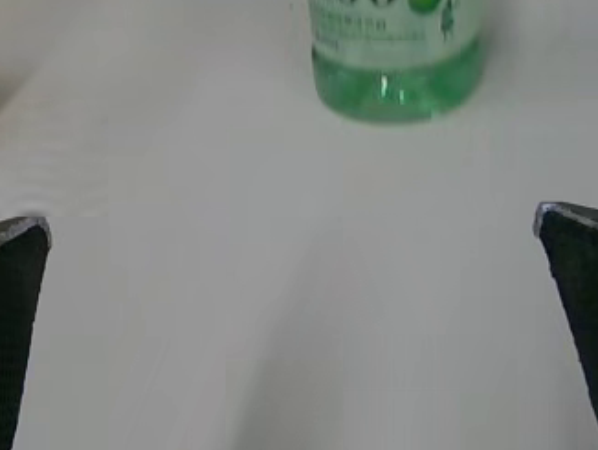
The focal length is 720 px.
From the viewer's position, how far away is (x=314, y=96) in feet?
0.936

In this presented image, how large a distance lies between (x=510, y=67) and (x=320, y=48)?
0.258 ft

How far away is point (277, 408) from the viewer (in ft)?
0.599

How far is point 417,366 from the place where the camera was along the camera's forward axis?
0.188m

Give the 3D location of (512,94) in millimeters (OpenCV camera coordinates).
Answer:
(78, -48, 272)

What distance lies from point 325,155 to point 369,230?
0.042 metres

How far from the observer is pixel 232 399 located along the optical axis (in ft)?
0.610

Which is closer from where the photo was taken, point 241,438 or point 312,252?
point 241,438

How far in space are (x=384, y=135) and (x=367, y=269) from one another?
6.7cm

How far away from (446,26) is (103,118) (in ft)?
0.458

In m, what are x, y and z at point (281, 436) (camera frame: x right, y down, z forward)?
(-0.005, 0.051, 0.177)

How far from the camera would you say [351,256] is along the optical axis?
0.220 metres

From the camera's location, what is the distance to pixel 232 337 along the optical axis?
0.201 metres

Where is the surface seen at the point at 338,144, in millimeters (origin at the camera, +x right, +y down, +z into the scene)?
(14, -29, 262)

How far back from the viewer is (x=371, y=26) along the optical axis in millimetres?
243

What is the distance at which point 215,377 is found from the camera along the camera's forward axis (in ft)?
0.627

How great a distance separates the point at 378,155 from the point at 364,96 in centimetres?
2.3

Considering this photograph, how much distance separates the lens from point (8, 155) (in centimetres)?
27.9

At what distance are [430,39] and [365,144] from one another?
1.66 inches

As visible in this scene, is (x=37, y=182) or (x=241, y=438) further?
(x=37, y=182)
